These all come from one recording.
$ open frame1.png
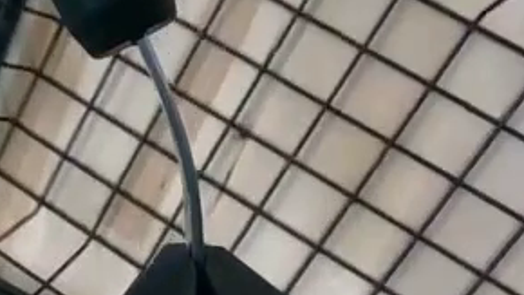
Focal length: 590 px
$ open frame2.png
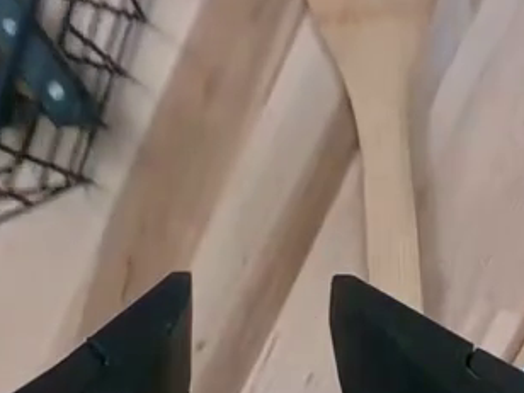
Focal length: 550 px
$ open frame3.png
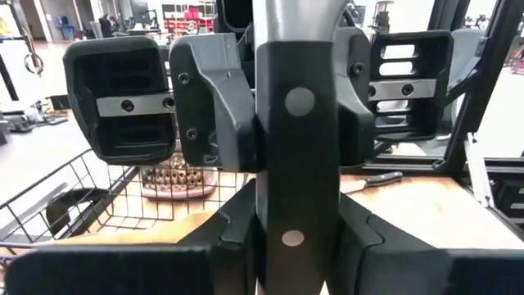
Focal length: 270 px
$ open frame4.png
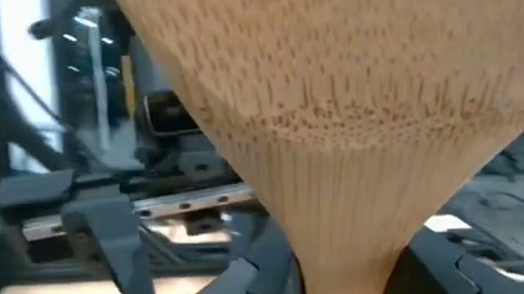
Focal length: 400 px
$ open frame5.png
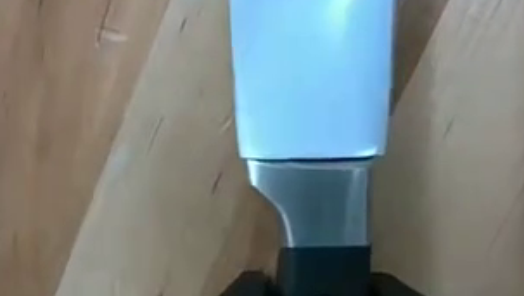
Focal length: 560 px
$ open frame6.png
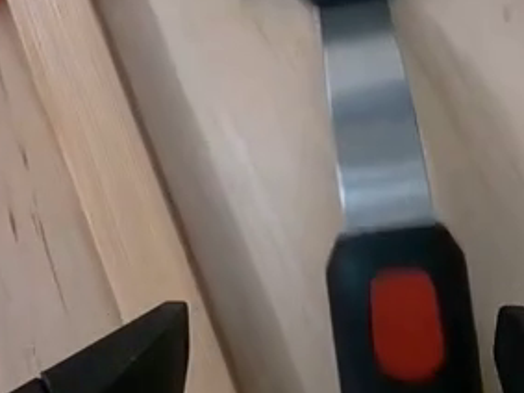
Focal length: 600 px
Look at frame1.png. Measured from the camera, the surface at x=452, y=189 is 0.244 m away.
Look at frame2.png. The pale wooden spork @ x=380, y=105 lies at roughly 0.235 m from the camera.
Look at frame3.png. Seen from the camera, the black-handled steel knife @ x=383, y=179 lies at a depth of 0.632 m.
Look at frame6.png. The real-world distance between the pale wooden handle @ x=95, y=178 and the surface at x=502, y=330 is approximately 0.093 m.
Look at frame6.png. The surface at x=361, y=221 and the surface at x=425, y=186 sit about 0.014 m from each other.
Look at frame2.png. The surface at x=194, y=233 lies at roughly 0.242 m from the camera.
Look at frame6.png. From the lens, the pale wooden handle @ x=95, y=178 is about 0.140 m away.
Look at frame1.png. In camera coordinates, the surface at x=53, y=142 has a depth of 0.259 m.
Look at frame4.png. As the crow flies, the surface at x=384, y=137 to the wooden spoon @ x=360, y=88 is 0.009 m.
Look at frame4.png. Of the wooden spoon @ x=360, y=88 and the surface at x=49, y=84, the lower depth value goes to the wooden spoon @ x=360, y=88.
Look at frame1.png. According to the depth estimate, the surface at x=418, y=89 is 0.244 m from the camera.
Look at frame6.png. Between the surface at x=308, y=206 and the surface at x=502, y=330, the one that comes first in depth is the surface at x=502, y=330.
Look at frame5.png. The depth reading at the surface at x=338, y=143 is 0.085 m.
